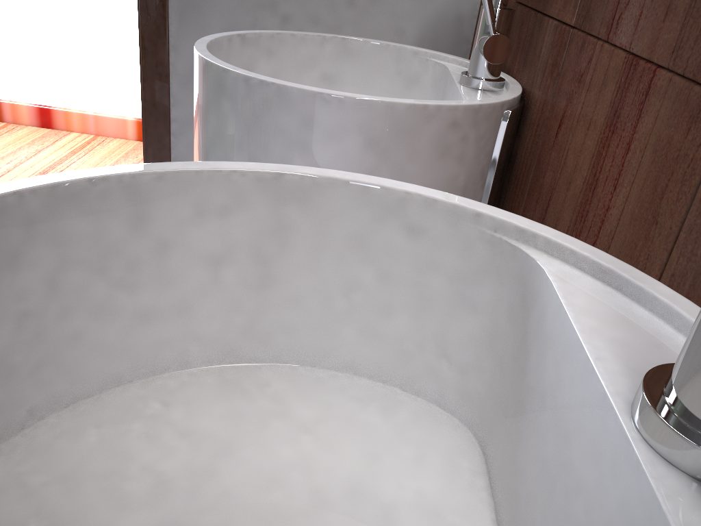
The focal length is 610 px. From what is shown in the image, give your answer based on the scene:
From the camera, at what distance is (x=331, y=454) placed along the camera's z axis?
1.28 feet

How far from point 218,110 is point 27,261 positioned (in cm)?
38

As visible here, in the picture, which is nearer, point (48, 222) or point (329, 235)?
point (48, 222)

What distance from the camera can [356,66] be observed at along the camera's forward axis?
97cm

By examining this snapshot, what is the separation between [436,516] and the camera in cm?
36

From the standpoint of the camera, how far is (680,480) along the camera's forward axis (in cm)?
21

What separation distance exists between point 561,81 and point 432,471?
0.42m

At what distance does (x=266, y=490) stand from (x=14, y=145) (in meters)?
2.85

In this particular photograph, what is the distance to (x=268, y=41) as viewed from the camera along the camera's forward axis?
0.90 meters

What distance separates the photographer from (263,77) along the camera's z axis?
2.04 ft

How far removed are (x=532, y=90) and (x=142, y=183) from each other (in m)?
0.51

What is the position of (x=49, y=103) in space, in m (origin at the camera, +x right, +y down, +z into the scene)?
(-1.45, -0.77, 2.92)

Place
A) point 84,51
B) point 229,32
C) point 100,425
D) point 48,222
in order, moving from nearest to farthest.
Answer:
point 48,222 < point 100,425 < point 229,32 < point 84,51

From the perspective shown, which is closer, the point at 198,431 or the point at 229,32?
the point at 198,431

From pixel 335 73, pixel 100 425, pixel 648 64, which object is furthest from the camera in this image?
pixel 335 73

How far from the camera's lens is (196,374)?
1.44ft

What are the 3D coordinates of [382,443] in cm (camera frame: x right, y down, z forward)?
(2, 12, 40)

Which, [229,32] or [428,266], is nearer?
[428,266]

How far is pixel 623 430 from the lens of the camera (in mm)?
228

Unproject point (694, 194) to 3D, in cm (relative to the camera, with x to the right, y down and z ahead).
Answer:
(20, -4, 35)

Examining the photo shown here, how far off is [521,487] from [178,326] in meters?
0.24

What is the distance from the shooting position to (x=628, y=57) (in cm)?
46

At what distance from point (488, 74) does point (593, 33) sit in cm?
22
